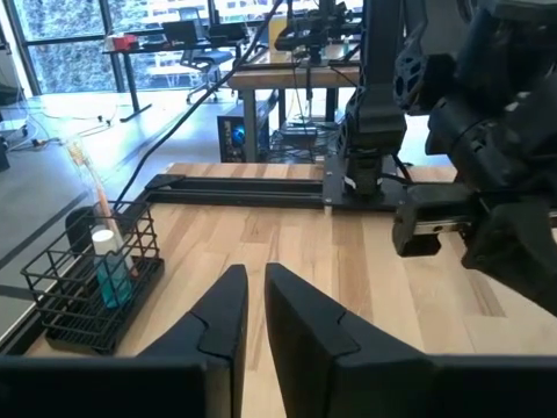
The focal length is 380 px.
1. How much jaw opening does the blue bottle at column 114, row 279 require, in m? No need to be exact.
approximately 0.03 meters
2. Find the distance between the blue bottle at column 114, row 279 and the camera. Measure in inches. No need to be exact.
approximately 16 inches
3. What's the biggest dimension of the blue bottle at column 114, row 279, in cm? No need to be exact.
approximately 9 centimeters
